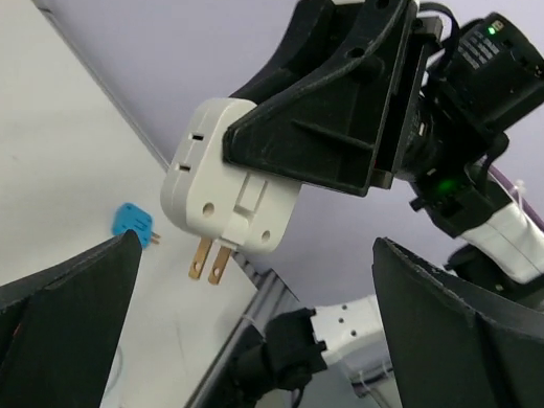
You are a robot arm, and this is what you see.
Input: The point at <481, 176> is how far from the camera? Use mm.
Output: 302 millimeters
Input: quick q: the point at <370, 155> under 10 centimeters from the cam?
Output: no
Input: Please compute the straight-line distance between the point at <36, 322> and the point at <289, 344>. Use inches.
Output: 18.3 inches
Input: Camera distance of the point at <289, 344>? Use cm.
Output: 51.8 centimeters
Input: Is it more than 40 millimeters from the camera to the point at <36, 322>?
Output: yes
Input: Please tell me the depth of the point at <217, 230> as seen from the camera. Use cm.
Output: 16.4 centimeters
